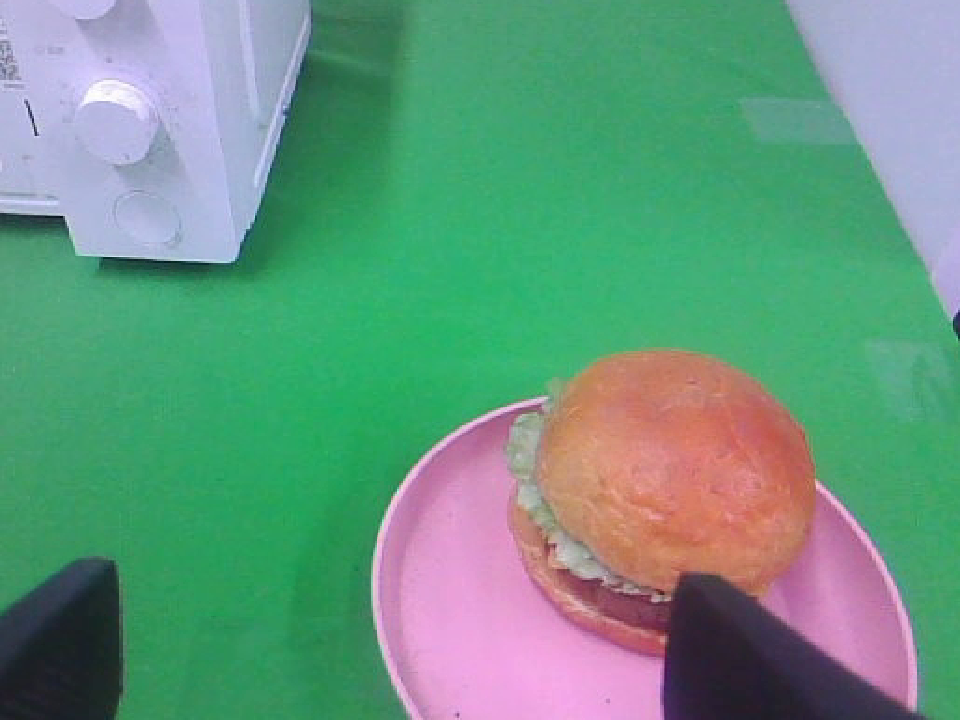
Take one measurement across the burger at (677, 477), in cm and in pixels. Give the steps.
Actual size ≈ 12.3 cm
Endpoints: (530, 576), (784, 407)
Size in pixels = √((784 - 530)² + (576 - 407)²) = 305 px
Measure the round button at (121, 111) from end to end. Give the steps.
Actual size ≈ 3.9 cm
Endpoints: (98, 157), (134, 86)
Size in pixels = √((134 - 98)² + (157 - 86)²) = 80 px
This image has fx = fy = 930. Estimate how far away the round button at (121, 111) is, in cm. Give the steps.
Depth = focal length · actual size / size in pixels = 930 · 3.9 / 80 = 45.3 cm
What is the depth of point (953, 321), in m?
0.54
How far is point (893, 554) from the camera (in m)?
0.42
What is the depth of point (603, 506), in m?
0.34
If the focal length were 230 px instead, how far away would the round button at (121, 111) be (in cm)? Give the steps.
Depth = focal length · actual size / size in pixels = 230 · 3.9 / 80 = 11.2 cm
